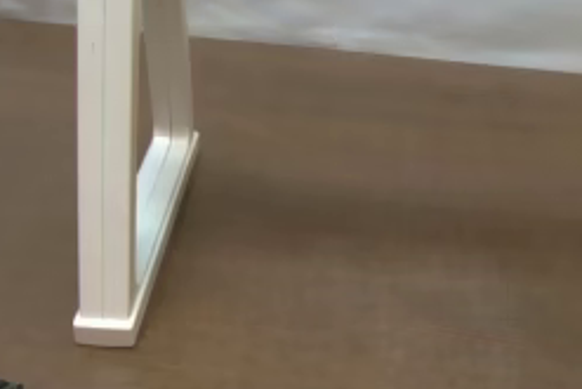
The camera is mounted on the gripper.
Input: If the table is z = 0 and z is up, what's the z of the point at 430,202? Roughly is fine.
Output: approximately 0 mm
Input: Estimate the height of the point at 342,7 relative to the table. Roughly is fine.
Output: approximately 34 mm
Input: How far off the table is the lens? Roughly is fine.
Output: approximately 256 mm
